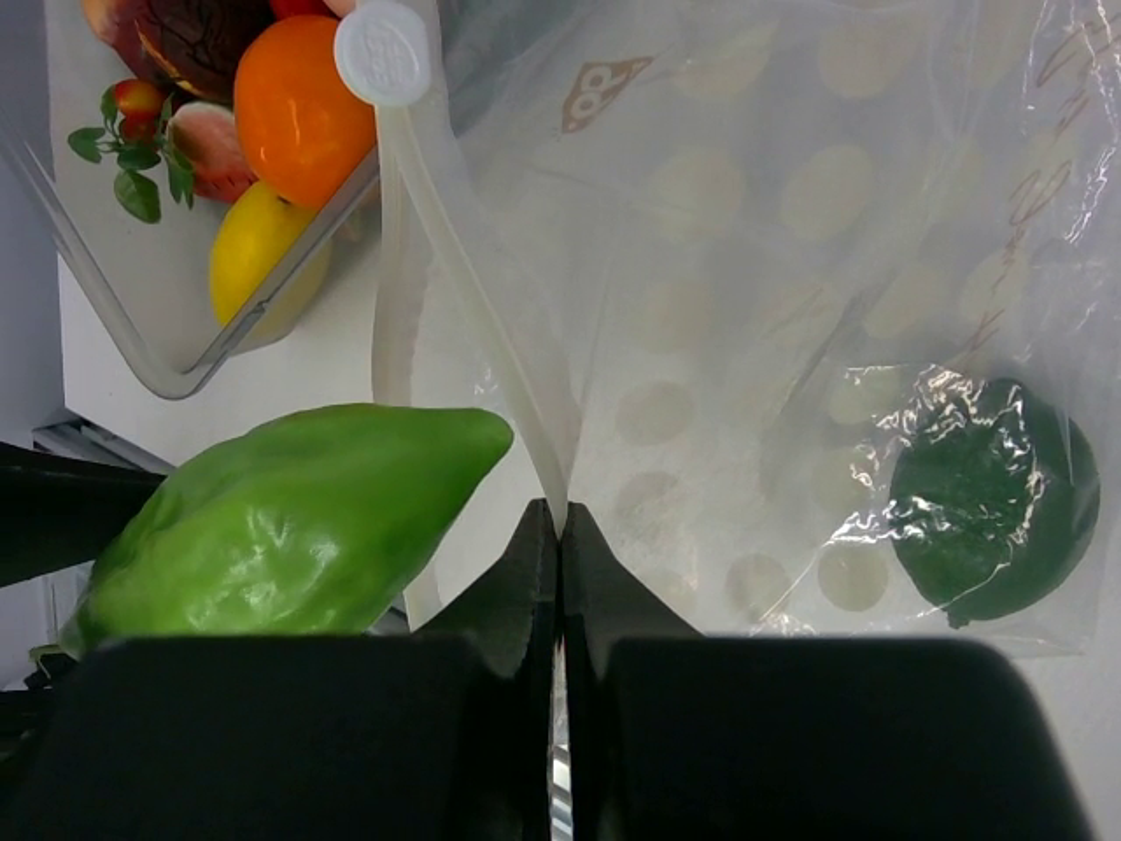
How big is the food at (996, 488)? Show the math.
Actual size: about 9.0 cm
Edges: (921, 593), (1053, 410)
Apparent size = sqrt((1053 - 921)^2 + (593 - 410)^2) = 226 px
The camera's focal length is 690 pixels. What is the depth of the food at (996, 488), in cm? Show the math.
Distance = focal length * actual size / apparent size = 690 * 9.0 / 226 = 27.5 cm
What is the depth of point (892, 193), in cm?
27.8
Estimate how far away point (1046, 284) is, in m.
0.261
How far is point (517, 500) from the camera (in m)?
0.400
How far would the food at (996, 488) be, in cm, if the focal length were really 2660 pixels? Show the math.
Distance = focal length * actual size / apparent size = 2660 * 9.0 / 226 = 105.9 cm
